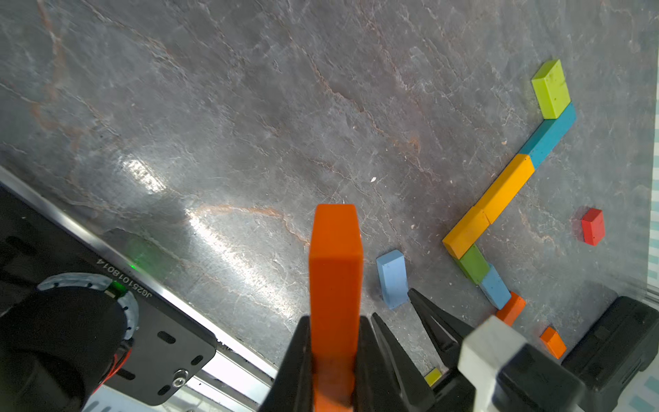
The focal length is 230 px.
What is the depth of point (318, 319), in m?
0.07
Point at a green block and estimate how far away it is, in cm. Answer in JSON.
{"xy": [474, 266], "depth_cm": 30.7}
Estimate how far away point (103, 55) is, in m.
0.14
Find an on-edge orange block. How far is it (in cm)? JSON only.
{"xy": [335, 251], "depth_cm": 6.5}
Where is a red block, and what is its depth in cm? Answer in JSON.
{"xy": [593, 219], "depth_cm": 39.1}
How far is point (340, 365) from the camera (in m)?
0.08
